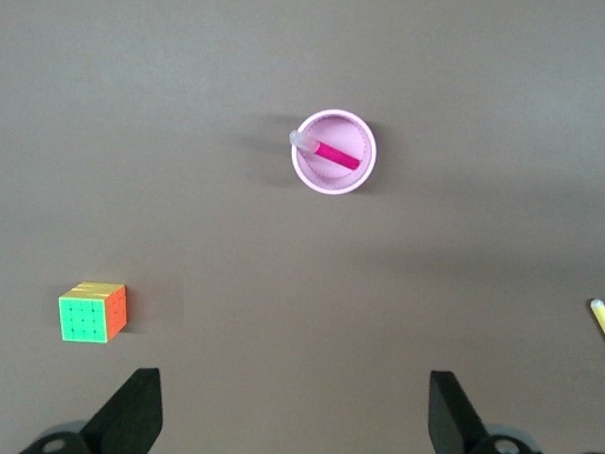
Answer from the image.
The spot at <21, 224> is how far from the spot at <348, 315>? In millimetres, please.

Looks like 459 mm.

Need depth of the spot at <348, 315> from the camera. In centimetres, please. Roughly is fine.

Roughly 63 cm.

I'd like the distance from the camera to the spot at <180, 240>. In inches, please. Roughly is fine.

About 24 in from the camera.

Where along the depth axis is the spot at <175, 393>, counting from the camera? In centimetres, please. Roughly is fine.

It's 67 cm away.

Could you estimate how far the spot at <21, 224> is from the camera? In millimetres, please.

Roughly 627 mm.

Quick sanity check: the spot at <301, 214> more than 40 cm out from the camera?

Yes

